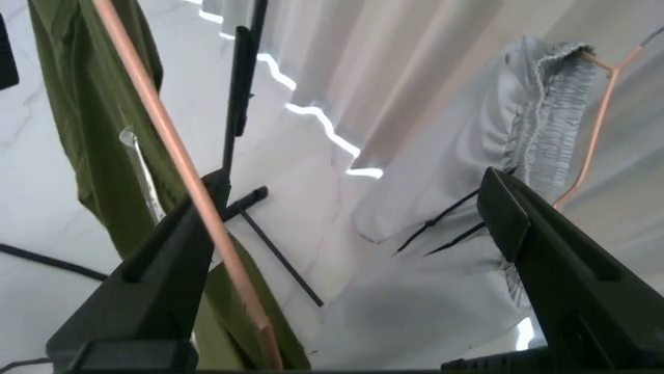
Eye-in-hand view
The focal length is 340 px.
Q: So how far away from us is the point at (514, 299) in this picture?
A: 28.6 centimetres
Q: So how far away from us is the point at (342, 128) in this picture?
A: 148.4 centimetres
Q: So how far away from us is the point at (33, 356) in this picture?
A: 82.5 centimetres
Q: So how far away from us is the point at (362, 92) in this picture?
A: 130.4 centimetres
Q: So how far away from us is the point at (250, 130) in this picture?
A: 140.0 centimetres
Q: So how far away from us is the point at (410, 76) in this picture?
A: 110.9 centimetres
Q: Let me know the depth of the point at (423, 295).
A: 39.3 centimetres
